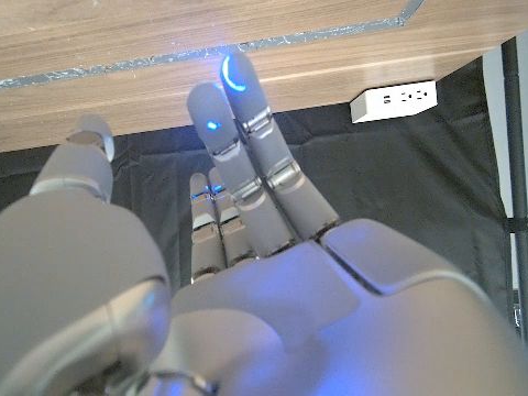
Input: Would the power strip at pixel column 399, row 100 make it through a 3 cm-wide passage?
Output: nope
